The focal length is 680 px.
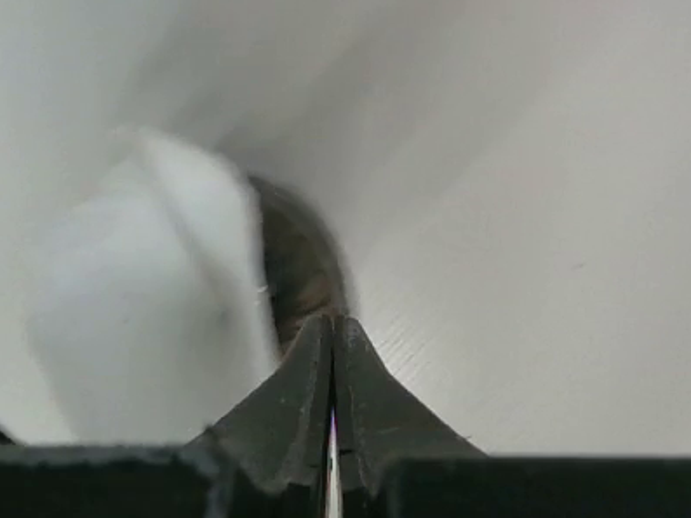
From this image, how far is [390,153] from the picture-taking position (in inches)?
16.27

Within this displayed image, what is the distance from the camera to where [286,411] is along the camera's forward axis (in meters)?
0.092

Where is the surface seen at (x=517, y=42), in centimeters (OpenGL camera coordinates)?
(10.5, 13.2, -41.5)

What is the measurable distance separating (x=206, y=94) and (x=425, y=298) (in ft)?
0.592

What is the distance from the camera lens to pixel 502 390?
1.420 ft

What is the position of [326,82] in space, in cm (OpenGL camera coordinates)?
(-1.1, 10.5, -40.6)

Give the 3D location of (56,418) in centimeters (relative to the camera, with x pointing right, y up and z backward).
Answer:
(-17.4, -9.6, -40.8)

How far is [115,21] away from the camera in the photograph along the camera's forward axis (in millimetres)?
391

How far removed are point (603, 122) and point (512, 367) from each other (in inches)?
6.45

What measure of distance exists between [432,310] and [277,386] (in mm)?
329

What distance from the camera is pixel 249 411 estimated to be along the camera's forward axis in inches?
3.66

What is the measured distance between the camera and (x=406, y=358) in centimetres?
42.5

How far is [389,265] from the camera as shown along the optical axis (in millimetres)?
419

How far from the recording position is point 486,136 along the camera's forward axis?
1.371 ft

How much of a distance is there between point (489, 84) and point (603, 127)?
3.04 inches

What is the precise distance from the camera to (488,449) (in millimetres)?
435

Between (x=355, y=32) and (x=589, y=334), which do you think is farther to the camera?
(x=589, y=334)

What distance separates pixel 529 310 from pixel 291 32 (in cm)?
22.5

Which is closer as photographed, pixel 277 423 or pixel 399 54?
pixel 277 423

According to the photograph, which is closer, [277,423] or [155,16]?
[277,423]

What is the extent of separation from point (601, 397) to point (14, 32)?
1.383 feet

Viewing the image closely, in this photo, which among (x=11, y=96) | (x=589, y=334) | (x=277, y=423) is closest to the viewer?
(x=277, y=423)

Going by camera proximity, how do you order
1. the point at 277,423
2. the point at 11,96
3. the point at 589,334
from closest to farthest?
the point at 277,423
the point at 11,96
the point at 589,334
